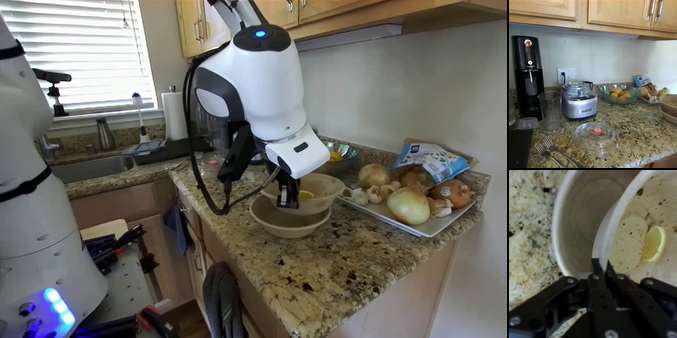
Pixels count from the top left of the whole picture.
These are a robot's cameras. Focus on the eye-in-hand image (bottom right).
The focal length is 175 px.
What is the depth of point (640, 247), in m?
0.26
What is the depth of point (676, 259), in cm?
24.2
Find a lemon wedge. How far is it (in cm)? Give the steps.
Location: (653, 243)
Edges: (648, 261), (659, 226)
Apparent span = √((659 - 648)² + (261 - 226)²) = 37 px
True span ≈ 5.3 cm
Distance = focal length × true span / apparent span = 175 × 5.3 / 37 = 25.1 cm
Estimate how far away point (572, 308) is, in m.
0.12
